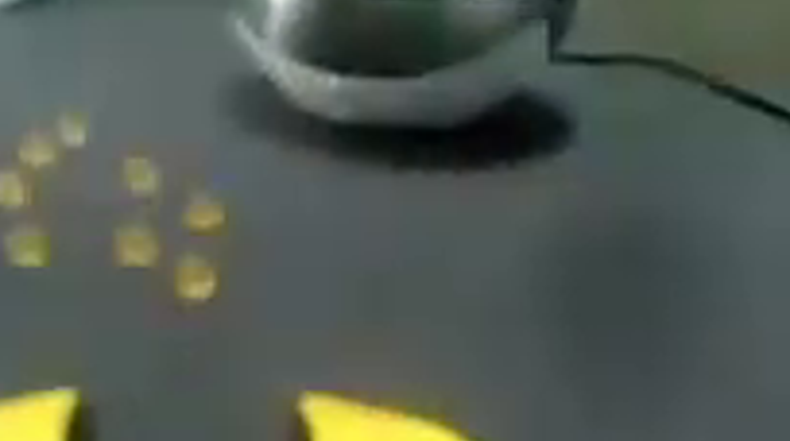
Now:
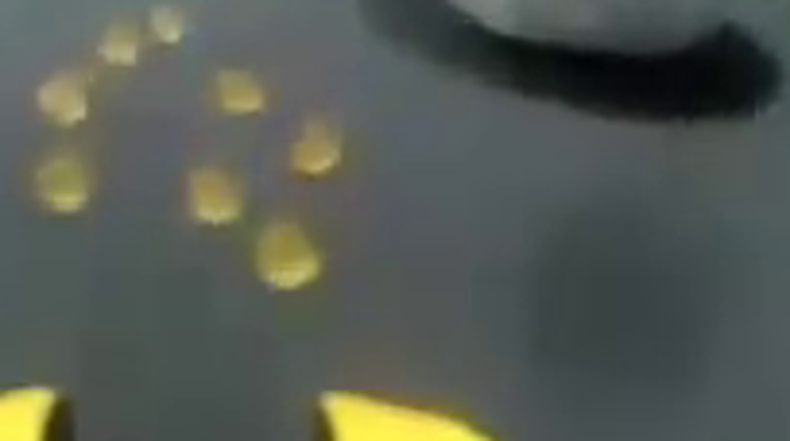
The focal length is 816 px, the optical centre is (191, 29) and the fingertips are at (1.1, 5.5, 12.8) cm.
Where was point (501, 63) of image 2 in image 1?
[338, 141]
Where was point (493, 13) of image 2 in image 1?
[325, 105]
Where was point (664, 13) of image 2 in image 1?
[462, 90]
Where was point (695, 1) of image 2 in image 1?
[487, 78]
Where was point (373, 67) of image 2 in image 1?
[237, 151]
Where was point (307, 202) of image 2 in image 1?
[205, 248]
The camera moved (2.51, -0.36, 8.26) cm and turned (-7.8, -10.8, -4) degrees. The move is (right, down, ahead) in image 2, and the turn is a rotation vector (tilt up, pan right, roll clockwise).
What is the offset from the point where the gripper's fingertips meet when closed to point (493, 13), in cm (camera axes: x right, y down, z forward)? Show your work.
Match in image 1: (325, 105)
Lens distortion: small
Without the rotation = (325, 105) rotated by (7.8, 10.8, 4) degrees = (487, 10)
Parallax in x = 487 - 493 = -6 px, too small to triangulate
Depth ≈ 30.3 cm
Right of the camera ≈ 11.8 cm
Down from the camera ≈ -0.6 cm
Offset = (right, down, depth) - fingertips = (11.8, -0.6, 30.3) - (1.1, 5.5, 12.8) = (10.7, -6.1, 17.5) cm
Between the fingers? no
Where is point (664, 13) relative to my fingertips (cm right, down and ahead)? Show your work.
Match in image 1: (462, 90)
Lens distortion: too large to triangulate
Depth ≈ 25.7 cm
Right of the camera ≈ 16.9 cm
Down from the camera ≈ -0.6 cm
Offset = (right, down, depth) - fingertips = (16.9, -0.6, 25.7) - (1.1, 5.5, 12.8) = (15.8, -6.1, 12.9) cm
Between the fingers? no
